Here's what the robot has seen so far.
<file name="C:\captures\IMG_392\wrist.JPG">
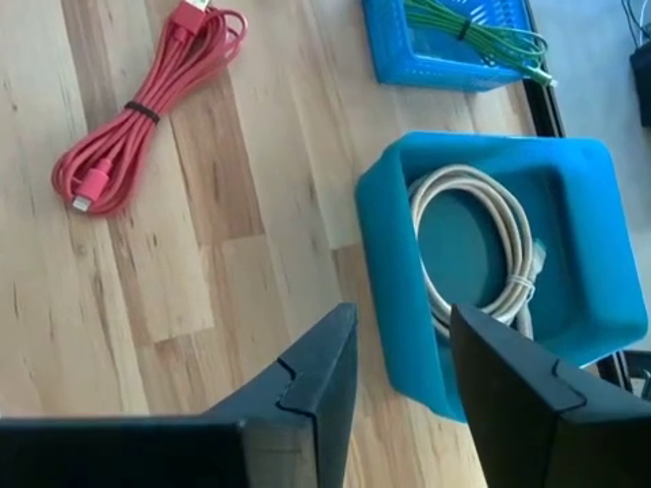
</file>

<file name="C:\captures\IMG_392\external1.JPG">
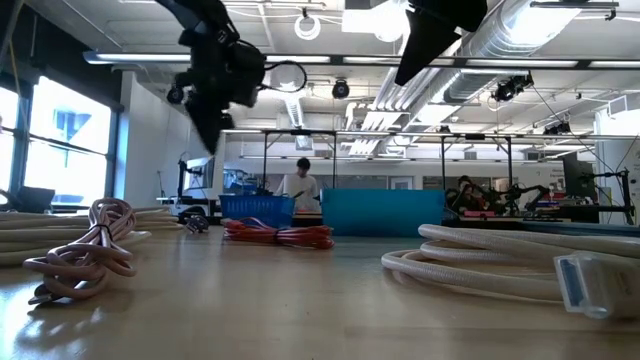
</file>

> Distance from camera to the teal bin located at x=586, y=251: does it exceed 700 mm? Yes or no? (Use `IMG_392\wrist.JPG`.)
no
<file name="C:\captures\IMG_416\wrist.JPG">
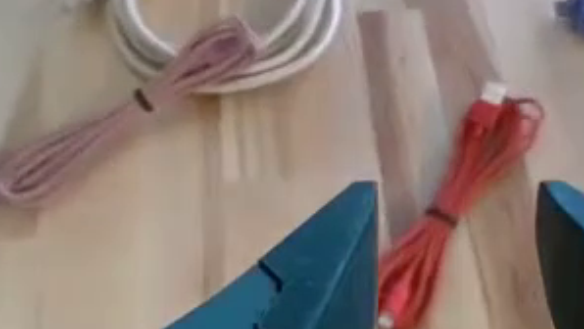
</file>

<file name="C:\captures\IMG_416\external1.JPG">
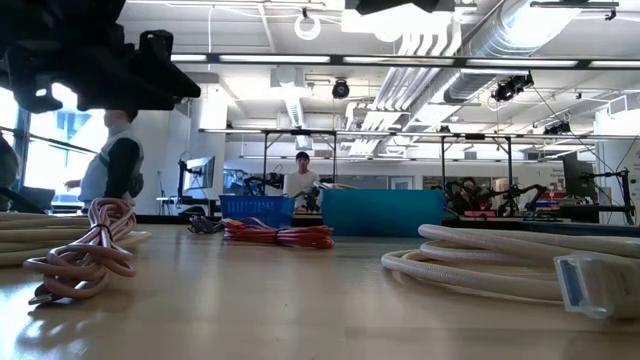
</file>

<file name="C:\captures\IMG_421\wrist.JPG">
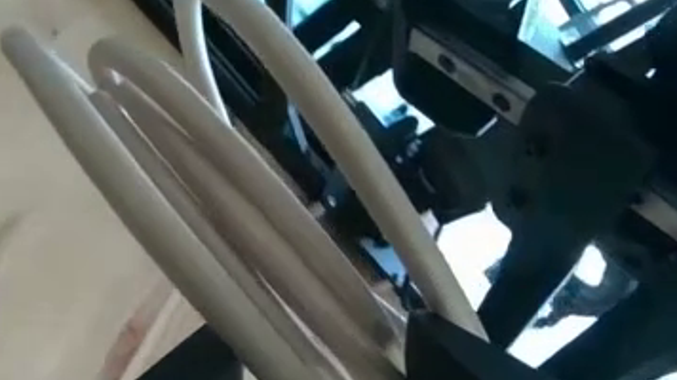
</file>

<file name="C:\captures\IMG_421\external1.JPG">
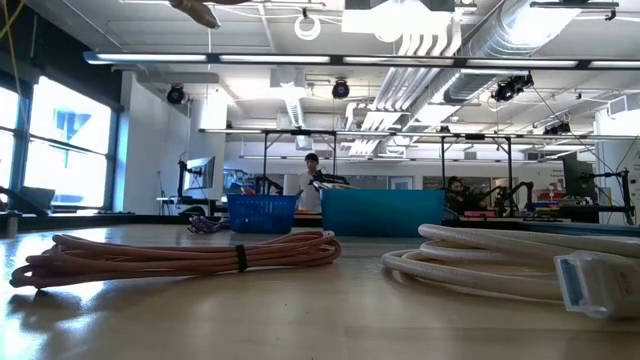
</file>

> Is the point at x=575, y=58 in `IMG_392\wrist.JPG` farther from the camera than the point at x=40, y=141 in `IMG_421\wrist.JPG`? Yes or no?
yes
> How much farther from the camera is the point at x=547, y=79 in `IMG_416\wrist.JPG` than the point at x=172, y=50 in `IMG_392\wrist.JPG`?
114 mm
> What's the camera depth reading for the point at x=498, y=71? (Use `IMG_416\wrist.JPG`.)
390 mm
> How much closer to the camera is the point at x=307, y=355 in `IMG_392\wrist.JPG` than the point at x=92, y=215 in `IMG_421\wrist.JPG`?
304 mm
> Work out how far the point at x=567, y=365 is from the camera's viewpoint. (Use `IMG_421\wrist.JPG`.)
135 mm
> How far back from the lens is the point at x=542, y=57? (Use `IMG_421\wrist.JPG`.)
172 mm
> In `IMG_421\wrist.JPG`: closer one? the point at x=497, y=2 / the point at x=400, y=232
the point at x=400, y=232
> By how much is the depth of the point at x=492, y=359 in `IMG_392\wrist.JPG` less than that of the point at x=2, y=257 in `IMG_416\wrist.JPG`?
277 mm
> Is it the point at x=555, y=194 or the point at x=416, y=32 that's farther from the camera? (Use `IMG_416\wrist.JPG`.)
the point at x=416, y=32
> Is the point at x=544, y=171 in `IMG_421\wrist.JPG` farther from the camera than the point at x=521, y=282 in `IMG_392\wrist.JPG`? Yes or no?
no
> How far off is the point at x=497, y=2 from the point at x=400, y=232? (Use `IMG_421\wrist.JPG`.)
86 mm
